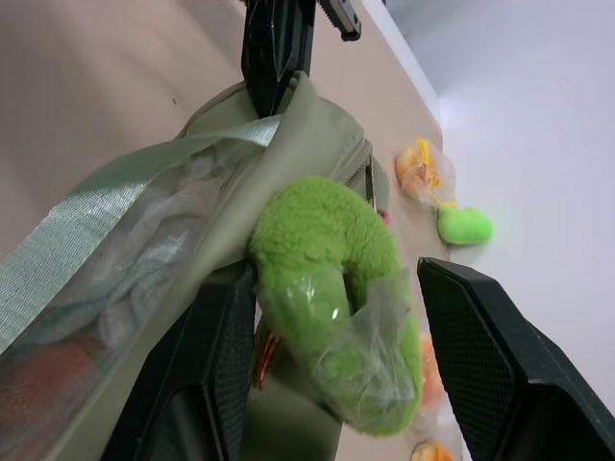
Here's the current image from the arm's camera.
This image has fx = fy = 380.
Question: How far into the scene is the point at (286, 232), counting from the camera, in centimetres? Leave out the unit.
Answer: 9.8

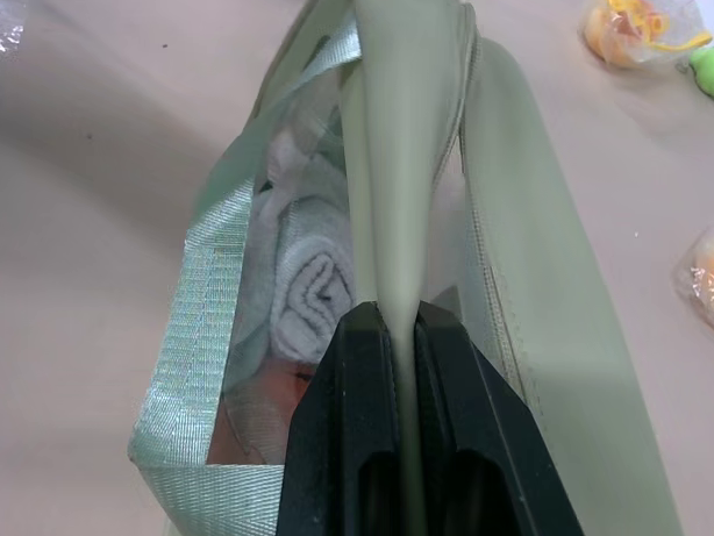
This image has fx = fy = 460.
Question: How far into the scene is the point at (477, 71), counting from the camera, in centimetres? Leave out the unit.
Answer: 13.4

